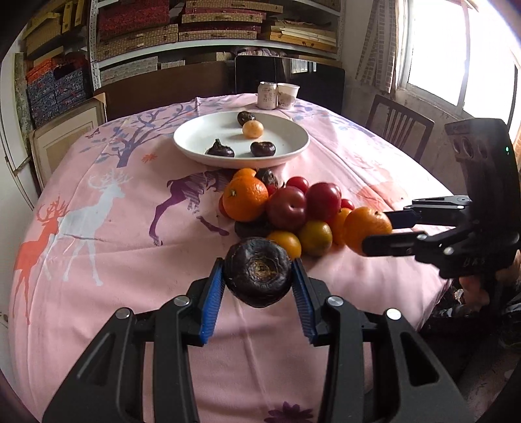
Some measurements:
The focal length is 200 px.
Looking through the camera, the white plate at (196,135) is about 37.6 cm away.
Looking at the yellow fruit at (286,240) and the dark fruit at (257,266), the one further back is the yellow fruit.
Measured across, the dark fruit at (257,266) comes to 3.6 cm.
